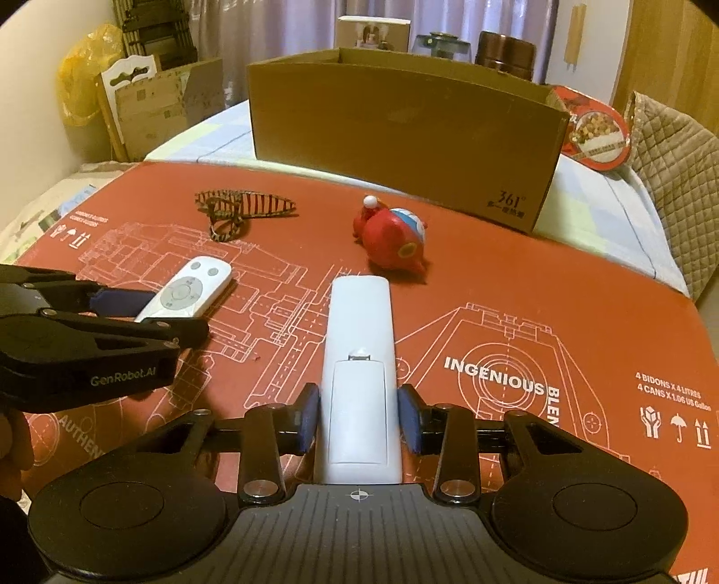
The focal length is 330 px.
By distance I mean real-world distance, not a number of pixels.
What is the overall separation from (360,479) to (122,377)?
9.6cm

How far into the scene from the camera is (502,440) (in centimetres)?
8.3

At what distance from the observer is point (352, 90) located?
0.264m

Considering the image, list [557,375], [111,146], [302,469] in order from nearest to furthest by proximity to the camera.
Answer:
[302,469] → [557,375] → [111,146]

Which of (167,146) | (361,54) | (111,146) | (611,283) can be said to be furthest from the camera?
(111,146)

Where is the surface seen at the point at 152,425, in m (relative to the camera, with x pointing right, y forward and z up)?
(-0.117, 0.156, -0.065)

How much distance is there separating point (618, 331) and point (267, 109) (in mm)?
409

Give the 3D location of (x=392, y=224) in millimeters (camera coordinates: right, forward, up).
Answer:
(22, 217, 57)

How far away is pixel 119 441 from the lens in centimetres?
14.6

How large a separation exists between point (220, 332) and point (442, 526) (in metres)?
0.187

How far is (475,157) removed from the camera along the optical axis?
26.4 centimetres

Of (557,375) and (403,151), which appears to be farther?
(403,151)

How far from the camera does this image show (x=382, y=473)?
113mm

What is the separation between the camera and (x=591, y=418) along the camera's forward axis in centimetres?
16.6

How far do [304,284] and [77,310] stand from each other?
0.160 m

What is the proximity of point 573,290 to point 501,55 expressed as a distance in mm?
459

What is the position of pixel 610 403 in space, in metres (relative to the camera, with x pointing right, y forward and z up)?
(0.167, 0.171, -0.062)

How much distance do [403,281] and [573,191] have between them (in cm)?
33.1

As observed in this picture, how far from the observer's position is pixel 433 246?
10.69 inches

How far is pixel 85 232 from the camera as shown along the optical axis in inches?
10.93

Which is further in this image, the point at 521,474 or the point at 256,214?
the point at 256,214

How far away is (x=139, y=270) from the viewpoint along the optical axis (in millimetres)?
239

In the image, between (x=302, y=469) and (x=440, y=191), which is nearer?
(x=302, y=469)
